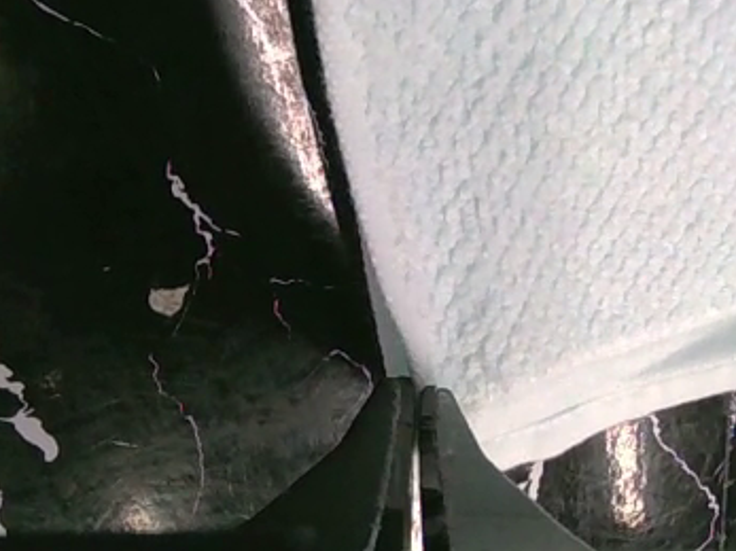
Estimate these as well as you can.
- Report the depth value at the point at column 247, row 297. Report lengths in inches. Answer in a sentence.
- Looking through the camera, the point at column 247, row 297 is about 5.6 in away.
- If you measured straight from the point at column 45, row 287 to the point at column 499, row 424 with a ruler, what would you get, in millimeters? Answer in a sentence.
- Measured point to point, the point at column 45, row 287 and the point at column 499, row 424 are 86 mm apart.
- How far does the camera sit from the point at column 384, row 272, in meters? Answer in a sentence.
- The camera sees the point at column 384, row 272 at a depth of 0.143 m.
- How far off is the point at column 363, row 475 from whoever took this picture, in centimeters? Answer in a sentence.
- The distance from the camera to the point at column 363, row 475 is 9.7 cm.
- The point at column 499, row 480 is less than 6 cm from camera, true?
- no
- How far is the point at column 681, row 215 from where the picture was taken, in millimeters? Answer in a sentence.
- The estimated depth of the point at column 681, row 215 from the camera is 153 mm.
